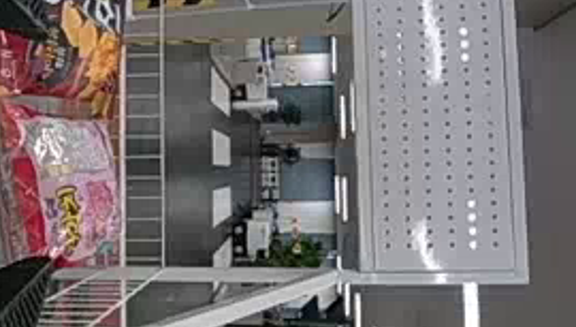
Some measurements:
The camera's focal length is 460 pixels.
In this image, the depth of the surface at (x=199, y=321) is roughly 34.8cm.
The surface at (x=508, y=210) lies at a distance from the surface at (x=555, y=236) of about 262.0cm.
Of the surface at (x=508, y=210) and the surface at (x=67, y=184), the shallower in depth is the surface at (x=67, y=184).
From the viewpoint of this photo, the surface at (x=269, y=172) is 800.9cm away.
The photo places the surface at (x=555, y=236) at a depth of 283.2cm.
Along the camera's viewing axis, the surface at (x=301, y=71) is 726.9cm out.
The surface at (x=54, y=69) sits 37.4cm from the camera.
